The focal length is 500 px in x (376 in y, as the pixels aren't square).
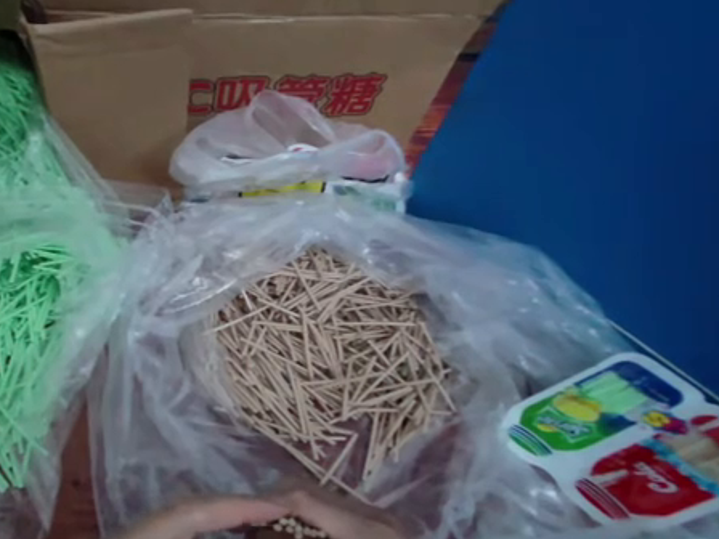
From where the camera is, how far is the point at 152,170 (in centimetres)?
50.9

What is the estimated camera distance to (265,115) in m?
0.59

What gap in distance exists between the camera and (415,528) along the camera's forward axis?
15.42 inches

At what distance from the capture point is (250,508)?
226 mm

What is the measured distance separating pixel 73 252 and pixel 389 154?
346 mm

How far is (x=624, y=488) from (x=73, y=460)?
0.41 m

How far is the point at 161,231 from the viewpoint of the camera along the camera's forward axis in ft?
1.34

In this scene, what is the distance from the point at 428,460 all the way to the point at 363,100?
538 millimetres

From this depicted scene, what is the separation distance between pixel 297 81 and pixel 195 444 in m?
0.53

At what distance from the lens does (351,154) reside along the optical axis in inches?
22.01

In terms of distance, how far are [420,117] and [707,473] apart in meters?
0.58

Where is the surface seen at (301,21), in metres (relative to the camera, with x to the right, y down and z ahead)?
(-0.058, -0.344, 0.529)

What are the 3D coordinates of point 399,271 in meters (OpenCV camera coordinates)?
(0.036, 0.001, 0.555)

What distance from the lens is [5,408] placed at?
13.57 inches

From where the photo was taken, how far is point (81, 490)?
34.0cm

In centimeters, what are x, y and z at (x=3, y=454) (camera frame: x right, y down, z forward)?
(-26.6, 19.4, 33.0)

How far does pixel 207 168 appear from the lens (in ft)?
1.35
